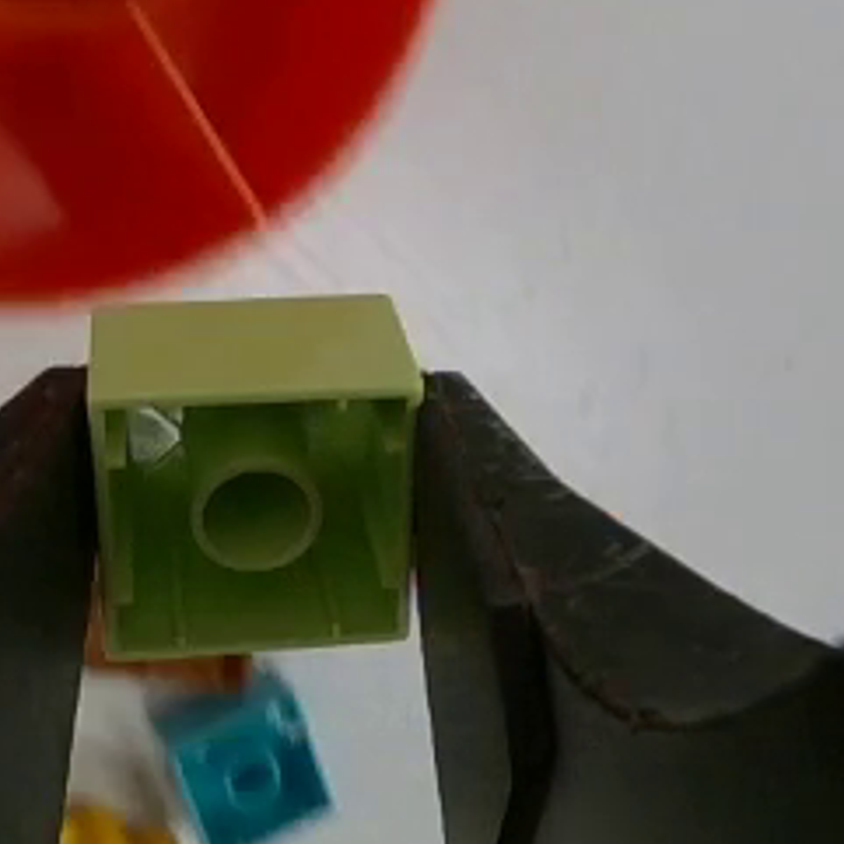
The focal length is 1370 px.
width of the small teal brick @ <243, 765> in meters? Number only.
0.030
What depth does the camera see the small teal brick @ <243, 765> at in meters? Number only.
0.312
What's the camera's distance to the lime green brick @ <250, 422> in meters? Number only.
0.137
